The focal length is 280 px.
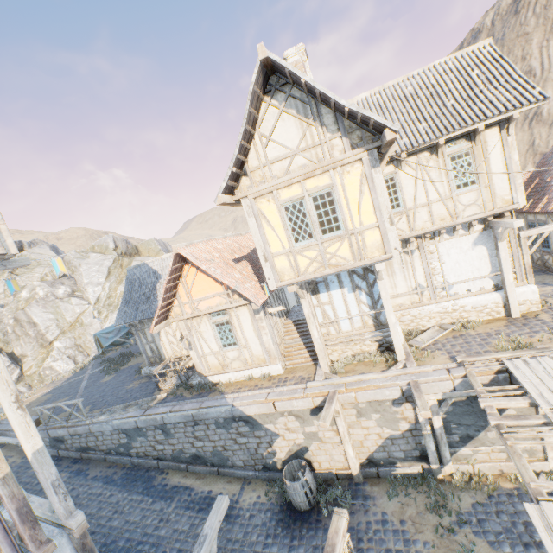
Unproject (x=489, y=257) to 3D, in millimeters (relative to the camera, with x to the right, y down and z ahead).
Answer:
(8112, -740, 10531)

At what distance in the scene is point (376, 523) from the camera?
26.8 feet

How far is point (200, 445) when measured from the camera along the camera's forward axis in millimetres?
11281

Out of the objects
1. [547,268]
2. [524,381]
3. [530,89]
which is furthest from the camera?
[547,268]

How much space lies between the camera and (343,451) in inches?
382

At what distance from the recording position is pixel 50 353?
104 ft

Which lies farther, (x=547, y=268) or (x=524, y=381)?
(x=547, y=268)

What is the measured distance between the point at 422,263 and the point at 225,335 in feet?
28.6

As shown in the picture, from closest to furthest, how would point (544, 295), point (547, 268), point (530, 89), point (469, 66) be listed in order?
point (530, 89) → point (469, 66) → point (544, 295) → point (547, 268)

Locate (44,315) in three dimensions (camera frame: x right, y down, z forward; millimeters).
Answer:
(-27217, 4612, 32438)

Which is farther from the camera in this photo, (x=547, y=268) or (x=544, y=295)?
(x=547, y=268)

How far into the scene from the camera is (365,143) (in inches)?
291

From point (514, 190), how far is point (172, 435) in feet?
51.9

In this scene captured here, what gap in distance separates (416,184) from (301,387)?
8.52 meters

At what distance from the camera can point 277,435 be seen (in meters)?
10.2

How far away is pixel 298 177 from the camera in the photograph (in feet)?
26.2

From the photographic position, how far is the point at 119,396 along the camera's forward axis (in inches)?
580

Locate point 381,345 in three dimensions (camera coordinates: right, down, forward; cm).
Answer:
(405, 265, 1067)

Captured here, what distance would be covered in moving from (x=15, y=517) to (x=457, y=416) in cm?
1111

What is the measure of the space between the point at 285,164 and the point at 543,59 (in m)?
69.5

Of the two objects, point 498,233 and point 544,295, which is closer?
point 498,233

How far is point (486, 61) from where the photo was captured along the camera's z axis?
392 inches

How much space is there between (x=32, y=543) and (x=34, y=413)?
14.2 metres
